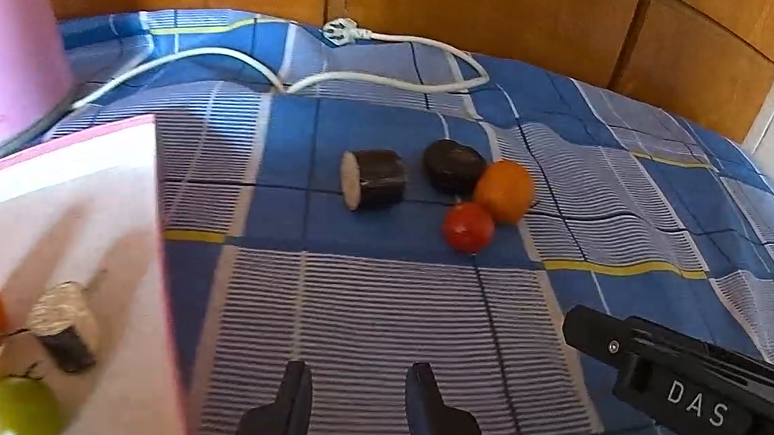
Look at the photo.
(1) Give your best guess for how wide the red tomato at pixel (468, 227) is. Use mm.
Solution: 27 mm
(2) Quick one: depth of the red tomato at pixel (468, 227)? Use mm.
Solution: 214 mm
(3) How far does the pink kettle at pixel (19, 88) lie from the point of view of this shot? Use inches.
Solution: 8.9 in
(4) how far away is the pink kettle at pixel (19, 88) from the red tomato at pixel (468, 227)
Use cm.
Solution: 34.1 cm
